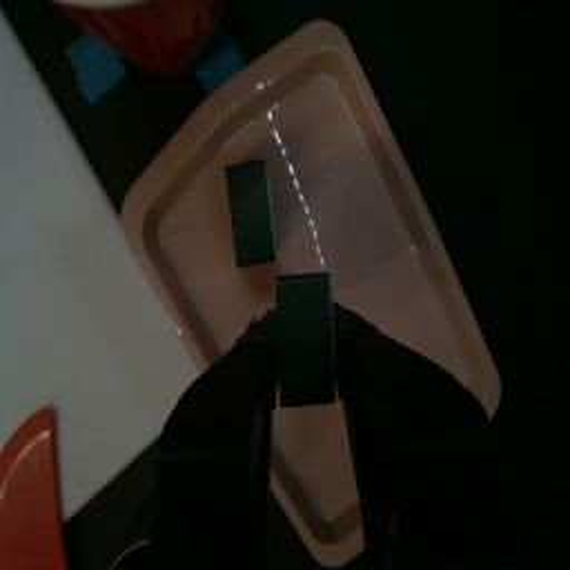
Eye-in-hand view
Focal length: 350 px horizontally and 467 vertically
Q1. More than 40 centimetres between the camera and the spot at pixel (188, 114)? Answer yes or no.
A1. No

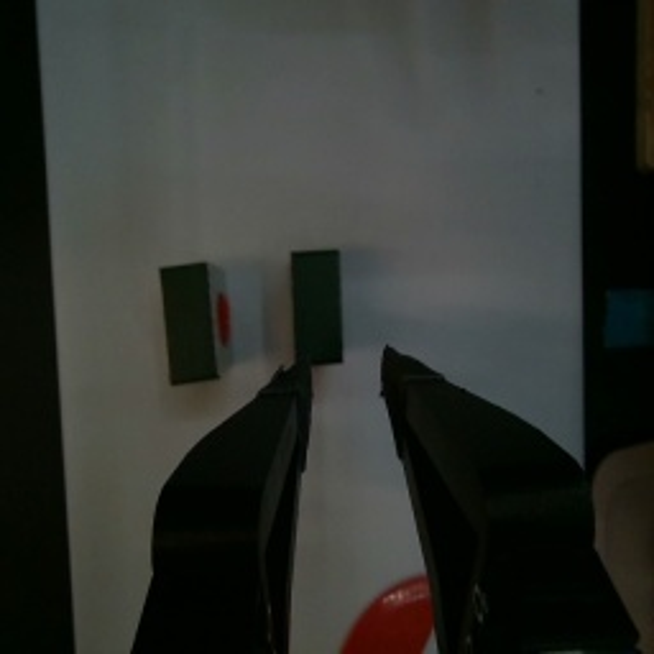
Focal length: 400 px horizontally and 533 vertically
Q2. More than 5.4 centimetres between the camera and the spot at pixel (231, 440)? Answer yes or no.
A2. Yes

